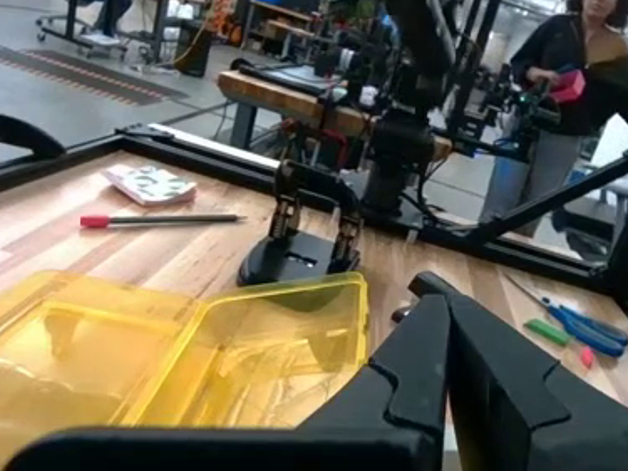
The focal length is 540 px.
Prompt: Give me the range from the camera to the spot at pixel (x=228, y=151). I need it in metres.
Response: Around 0.862 m.

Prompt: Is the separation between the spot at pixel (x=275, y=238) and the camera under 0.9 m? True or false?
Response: True

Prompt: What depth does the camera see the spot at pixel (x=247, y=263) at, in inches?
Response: Approximately 21.4 in.

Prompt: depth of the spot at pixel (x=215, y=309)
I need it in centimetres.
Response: It's roughly 44.8 cm from the lens.

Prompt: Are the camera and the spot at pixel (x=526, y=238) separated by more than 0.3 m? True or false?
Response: True

